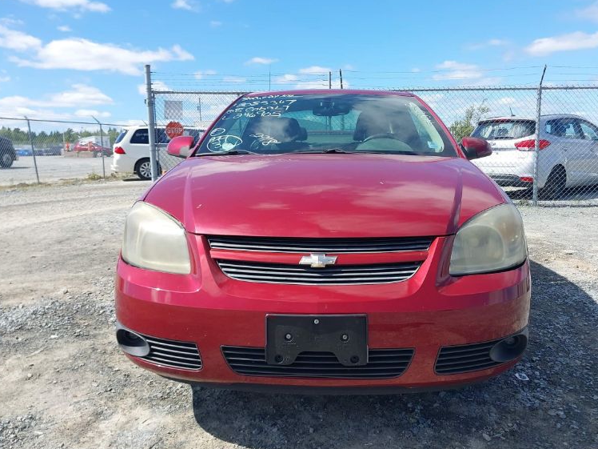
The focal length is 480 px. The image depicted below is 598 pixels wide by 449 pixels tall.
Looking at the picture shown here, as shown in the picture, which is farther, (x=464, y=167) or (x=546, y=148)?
(x=546, y=148)

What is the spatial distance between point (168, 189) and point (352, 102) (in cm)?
157

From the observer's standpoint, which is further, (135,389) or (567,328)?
(567,328)

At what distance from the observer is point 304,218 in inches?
69.2

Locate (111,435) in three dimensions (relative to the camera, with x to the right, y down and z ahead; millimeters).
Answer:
(-756, 852, 1989)

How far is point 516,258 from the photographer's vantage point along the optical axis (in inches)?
73.4

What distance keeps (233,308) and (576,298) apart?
287 cm

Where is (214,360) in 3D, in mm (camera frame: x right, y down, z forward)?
(-302, 488, 1754)

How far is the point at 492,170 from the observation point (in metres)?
7.91

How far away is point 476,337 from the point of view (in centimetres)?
172

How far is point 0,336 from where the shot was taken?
2951mm

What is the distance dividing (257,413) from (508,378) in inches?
49.3

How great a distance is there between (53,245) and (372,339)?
460 cm

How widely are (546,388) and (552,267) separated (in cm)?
221

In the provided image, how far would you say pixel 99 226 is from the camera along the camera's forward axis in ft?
20.5

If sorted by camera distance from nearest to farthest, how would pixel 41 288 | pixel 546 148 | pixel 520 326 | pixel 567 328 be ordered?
pixel 520 326, pixel 567 328, pixel 41 288, pixel 546 148

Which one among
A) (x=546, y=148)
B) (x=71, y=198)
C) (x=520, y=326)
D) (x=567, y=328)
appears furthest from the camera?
(x=71, y=198)

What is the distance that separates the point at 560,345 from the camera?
2.72 meters

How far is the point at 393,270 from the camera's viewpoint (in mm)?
1713

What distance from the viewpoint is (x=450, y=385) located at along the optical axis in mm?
1758

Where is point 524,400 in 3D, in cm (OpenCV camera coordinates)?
(103, 80, 218)

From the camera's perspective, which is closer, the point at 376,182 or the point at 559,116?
the point at 376,182

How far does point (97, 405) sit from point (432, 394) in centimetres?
154
